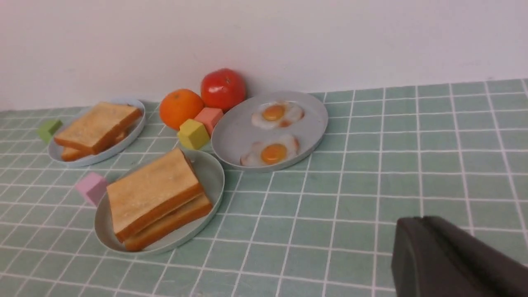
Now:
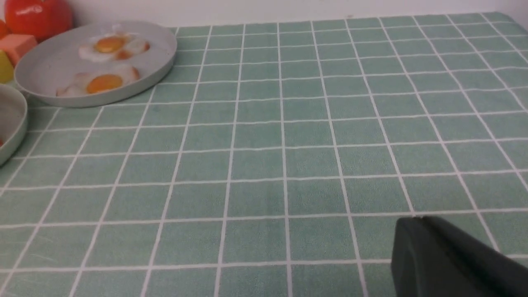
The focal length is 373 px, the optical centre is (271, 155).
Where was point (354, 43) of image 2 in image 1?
[494, 111]
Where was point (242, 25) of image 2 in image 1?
[382, 89]
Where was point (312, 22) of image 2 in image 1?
[450, 85]
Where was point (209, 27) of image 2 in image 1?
[352, 92]
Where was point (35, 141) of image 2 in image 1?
[229, 200]
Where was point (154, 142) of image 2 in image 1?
[314, 208]
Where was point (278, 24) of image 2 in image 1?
[416, 87]
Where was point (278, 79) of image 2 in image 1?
[417, 151]
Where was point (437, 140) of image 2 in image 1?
out of view
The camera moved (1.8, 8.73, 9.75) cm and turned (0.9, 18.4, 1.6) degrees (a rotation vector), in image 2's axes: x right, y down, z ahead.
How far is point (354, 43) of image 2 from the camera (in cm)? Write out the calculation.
Same point in image 1: (494, 111)
Lens distortion: small
Without the rotation = (494, 111) rotated by (-0.9, -18.4, -1.6) degrees = (352, 118)
Disparity in y = 118 - 43 = 75 px
Pixels from centre = 118 - 155 = -37 px
Depth = (focal length * move down - pixels from centre * move ahead) / disparity = (373 * 8.73 - (-37) * 9.75) / 75 = (3256.29 - (-360.75)) / 75 = 3617.04 / 75 = 48.2 cm
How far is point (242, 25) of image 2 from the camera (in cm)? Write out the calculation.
Same point in image 1: (382, 89)
Lens distortion: small
Without the rotation = (382, 89) rotated by (-0.9, -18.4, -1.6) degrees = (257, 96)
Disparity in y = 96 - 25 = 71 px
Pixels from centre = 96 - 155 = -59 px
Depth = (focal length * move down - pixels from centre * move ahead) / disparity = (373 * 8.73 - (-59) * 9.75) / 71 = (3256.29 - (-575.25)) / 71 = 3831.54 / 71 = 54.0 cm
